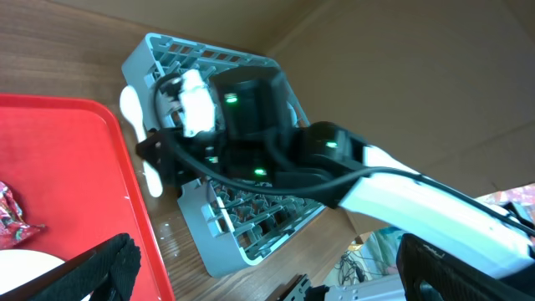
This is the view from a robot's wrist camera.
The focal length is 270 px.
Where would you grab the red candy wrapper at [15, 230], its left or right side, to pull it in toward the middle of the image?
Right
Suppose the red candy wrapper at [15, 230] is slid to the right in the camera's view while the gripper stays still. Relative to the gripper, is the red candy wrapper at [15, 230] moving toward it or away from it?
Toward it
